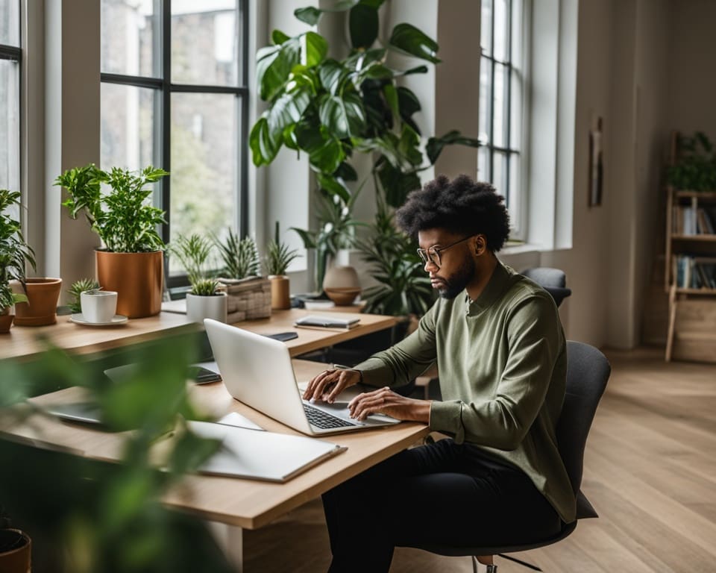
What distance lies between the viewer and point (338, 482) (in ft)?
5.49

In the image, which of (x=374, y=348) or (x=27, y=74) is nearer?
(x=27, y=74)

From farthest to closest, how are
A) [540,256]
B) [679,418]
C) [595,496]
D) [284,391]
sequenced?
1. [540,256]
2. [679,418]
3. [595,496]
4. [284,391]

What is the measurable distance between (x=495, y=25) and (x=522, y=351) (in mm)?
4767

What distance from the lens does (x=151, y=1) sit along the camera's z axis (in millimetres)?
3695

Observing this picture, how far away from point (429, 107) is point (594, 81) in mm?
2958

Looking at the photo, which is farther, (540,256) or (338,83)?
(540,256)

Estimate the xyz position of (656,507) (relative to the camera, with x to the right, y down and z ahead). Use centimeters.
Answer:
(127, 94, 364)

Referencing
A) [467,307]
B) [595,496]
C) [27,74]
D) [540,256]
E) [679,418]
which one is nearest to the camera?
[467,307]

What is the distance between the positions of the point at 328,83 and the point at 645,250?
5.14 metres

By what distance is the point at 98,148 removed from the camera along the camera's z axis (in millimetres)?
3133

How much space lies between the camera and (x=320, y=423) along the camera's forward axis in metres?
2.01

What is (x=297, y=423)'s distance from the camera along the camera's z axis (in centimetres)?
196

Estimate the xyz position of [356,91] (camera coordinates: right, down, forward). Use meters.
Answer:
(-0.01, -0.91, 3.99)

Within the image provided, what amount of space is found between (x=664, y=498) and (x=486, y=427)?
214cm

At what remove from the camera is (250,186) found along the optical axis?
4.38 meters

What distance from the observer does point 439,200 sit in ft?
7.36

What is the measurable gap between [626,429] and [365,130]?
2356 mm

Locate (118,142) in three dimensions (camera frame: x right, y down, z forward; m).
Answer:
(-1.00, -0.60, 3.56)

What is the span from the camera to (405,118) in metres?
4.46

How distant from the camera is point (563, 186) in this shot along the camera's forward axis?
22.1 feet

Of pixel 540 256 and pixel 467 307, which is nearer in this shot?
pixel 467 307

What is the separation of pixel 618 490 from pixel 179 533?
150 inches
